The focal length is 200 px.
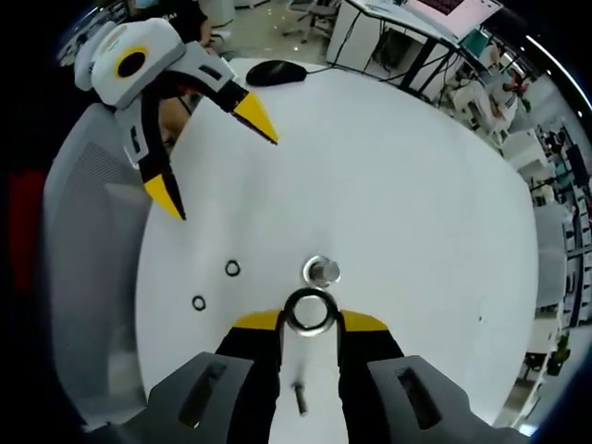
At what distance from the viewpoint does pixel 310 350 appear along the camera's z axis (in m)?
0.199

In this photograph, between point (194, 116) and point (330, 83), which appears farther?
point (330, 83)

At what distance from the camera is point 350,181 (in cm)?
25.2

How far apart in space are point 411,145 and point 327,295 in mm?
301

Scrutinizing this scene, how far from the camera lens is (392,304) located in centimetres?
22.2

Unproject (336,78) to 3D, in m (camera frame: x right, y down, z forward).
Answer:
(0.066, -0.296, 0.307)

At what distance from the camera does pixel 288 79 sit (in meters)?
0.276

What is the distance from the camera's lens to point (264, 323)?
0.084m

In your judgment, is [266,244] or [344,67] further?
[344,67]

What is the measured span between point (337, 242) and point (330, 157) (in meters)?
0.117

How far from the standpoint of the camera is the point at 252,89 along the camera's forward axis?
276 millimetres

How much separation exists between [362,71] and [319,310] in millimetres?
1976

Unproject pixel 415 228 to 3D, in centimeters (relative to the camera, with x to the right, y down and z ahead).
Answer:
(16.2, 0.4, 25.0)

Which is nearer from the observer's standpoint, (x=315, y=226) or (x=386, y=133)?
(x=315, y=226)

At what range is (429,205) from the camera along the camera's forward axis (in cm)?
26.3

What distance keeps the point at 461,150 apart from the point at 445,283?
30.7 cm

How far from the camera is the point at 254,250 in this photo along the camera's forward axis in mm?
218

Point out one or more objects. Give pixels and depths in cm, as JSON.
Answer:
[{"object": "washer", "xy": [311, 309], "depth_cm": 21.0}, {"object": "black mouse", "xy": [277, 72], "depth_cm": 26.0}]
